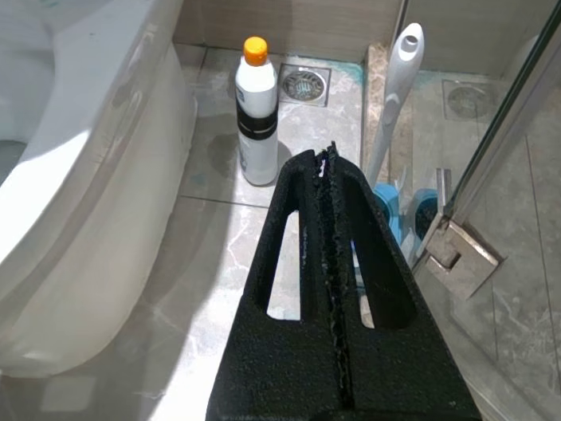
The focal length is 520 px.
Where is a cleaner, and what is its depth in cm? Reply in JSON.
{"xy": [256, 114], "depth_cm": 74.7}
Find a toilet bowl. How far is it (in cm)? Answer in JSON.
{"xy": [76, 89], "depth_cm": 46.5}
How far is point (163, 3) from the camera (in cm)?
54.6
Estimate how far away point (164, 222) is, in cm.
84.5
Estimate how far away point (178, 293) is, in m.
0.80
